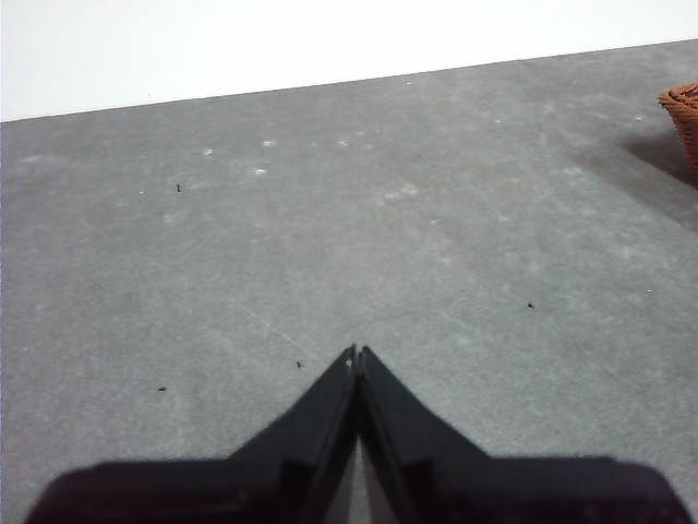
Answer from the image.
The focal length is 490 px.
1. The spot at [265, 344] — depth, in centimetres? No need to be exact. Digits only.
29
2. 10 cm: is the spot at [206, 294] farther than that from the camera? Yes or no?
yes
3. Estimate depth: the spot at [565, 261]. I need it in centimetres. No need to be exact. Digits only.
35
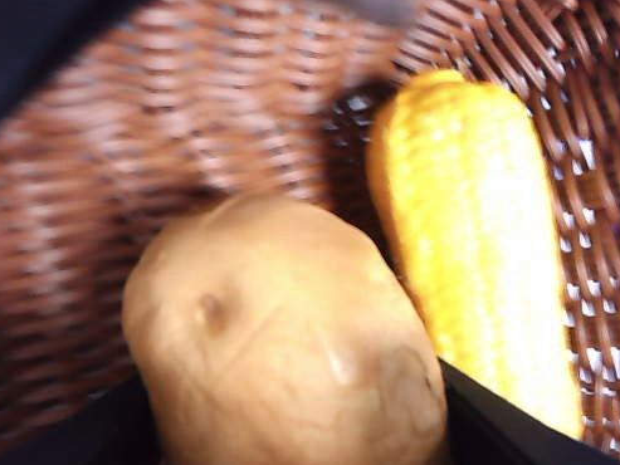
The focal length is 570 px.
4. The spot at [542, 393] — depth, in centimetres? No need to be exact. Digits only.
17
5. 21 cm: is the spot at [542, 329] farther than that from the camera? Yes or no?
no
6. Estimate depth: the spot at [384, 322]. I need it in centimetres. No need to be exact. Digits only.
11
